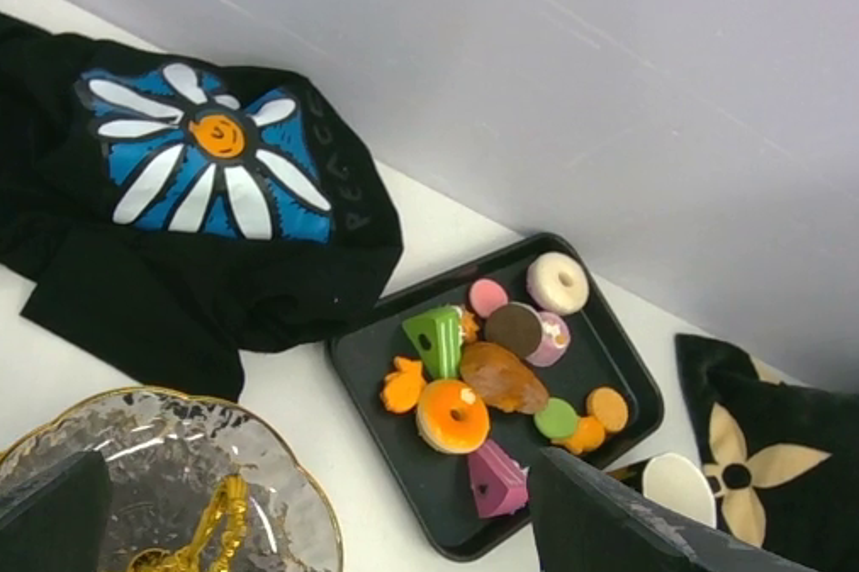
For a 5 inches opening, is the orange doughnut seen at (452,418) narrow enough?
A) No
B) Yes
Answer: B)
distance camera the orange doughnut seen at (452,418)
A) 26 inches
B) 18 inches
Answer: A)
